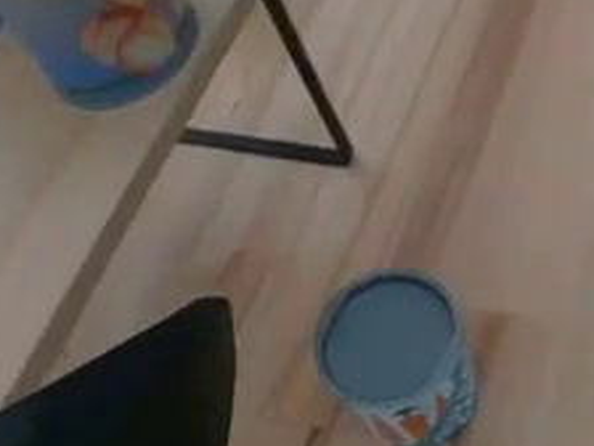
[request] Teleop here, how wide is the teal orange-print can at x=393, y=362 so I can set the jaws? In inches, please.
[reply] 3.1 in.
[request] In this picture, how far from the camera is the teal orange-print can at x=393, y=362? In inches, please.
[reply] 14.1 in.
